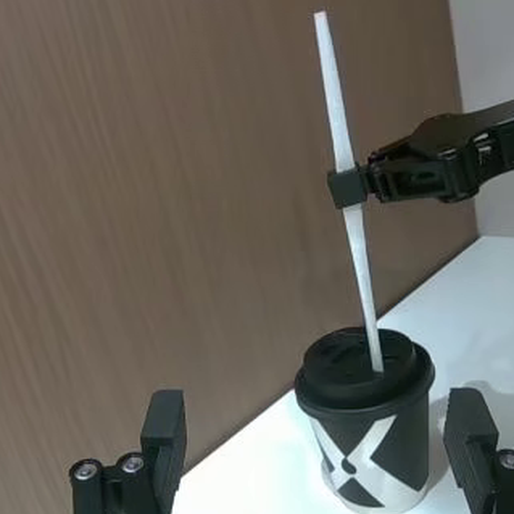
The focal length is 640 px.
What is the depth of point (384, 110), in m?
0.668
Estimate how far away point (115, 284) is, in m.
0.450
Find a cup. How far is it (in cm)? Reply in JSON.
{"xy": [368, 418], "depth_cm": 37.6}
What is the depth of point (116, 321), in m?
0.454
